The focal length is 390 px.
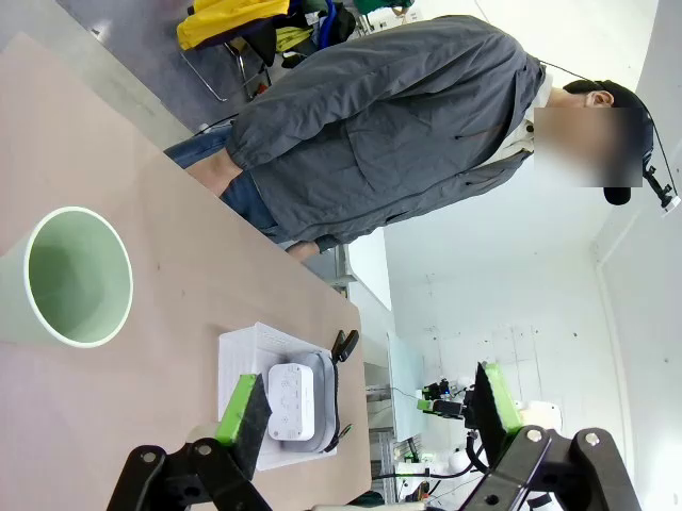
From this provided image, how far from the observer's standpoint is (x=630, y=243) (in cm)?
250.5

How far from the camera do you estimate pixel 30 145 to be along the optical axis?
0.299 m

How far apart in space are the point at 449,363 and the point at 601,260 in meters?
1.724

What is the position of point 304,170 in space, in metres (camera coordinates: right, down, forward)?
(-0.072, -0.175, 0.729)

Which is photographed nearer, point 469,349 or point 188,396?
point 188,396

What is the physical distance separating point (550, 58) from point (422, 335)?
8.577 ft

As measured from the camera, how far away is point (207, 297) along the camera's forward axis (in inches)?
22.04

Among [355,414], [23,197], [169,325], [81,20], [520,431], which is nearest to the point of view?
[520,431]

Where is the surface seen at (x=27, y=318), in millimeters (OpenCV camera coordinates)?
(-187, 34, 173)

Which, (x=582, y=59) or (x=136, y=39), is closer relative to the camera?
(x=136, y=39)

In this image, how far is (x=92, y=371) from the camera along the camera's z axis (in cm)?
34.1

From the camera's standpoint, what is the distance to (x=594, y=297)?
299.3 centimetres

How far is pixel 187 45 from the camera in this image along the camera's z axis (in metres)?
1.694

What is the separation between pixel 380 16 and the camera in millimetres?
3216

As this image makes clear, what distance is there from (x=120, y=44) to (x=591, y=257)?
12.952 feet

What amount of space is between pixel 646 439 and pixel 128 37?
14.462 ft

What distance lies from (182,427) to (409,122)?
60.4 cm

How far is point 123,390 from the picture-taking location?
1.227 feet

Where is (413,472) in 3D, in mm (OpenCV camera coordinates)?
(408, 1192, 1935)

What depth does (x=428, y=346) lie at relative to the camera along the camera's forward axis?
3.461 meters

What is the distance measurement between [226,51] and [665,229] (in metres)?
3.310

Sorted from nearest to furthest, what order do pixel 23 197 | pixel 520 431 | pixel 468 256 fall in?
1. pixel 520 431
2. pixel 23 197
3. pixel 468 256

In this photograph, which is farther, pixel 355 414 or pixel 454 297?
pixel 454 297
